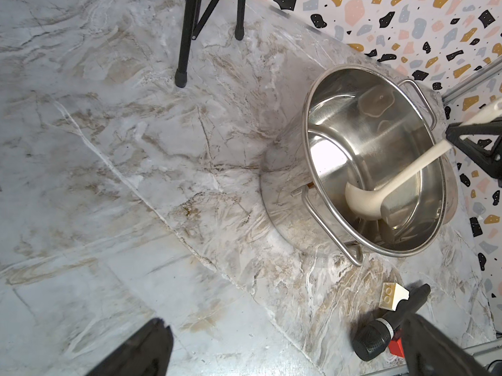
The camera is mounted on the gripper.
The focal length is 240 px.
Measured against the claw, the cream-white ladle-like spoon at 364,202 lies right.
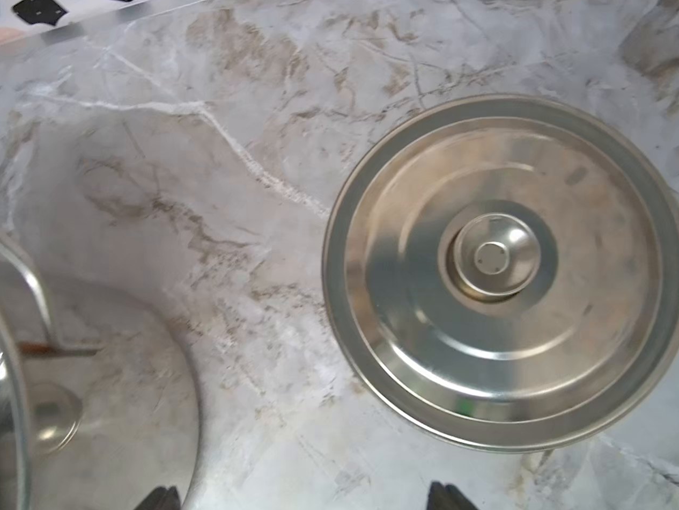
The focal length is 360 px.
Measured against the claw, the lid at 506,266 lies right.
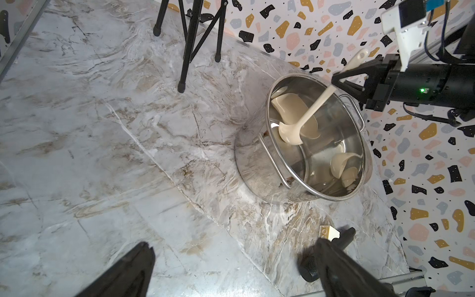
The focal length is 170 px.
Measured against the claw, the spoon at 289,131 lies right.
